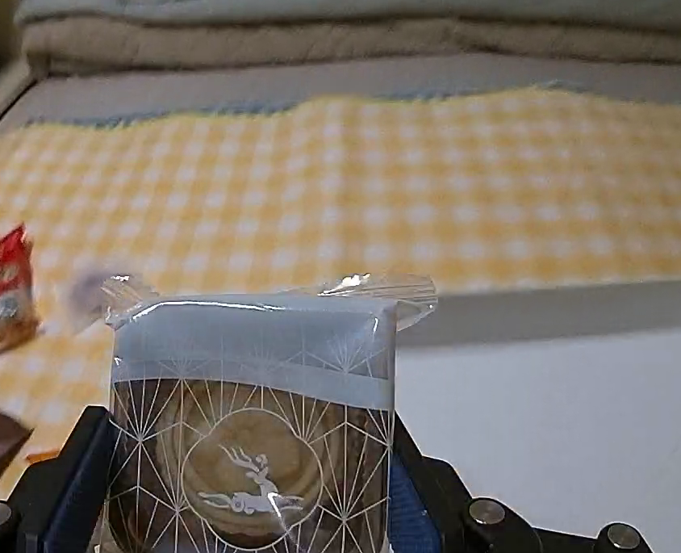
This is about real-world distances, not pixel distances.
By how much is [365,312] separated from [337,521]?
0.143 feet

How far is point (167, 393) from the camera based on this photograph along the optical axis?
0.102 metres

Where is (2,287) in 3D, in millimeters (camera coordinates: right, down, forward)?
(-288, 9, 358)

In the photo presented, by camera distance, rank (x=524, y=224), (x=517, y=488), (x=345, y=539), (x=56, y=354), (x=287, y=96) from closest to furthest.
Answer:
(x=345, y=539), (x=517, y=488), (x=56, y=354), (x=524, y=224), (x=287, y=96)

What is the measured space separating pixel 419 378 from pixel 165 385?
8.99 inches

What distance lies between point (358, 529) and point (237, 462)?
2.9 cm

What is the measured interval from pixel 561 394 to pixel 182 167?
15.90 inches

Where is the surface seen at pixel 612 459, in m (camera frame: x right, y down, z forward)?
(0.173, 0.108, 0.259)

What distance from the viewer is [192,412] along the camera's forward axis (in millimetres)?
100

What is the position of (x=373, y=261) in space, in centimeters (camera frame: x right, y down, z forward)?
(2.5, -1.2, 38.1)

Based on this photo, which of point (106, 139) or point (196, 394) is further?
point (106, 139)

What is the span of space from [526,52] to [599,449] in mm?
558

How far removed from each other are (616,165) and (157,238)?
0.441 m

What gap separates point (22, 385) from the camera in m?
0.318

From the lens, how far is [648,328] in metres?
0.307

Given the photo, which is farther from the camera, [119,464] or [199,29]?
[199,29]

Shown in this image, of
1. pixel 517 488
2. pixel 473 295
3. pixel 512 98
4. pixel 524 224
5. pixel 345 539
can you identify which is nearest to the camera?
pixel 345 539

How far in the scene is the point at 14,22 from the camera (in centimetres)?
71.1

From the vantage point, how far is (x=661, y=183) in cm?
40.6

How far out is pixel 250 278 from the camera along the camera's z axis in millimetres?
384

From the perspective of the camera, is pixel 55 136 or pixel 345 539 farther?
pixel 55 136

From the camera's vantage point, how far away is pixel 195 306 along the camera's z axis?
0.107 metres

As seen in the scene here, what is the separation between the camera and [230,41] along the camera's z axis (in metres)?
0.653
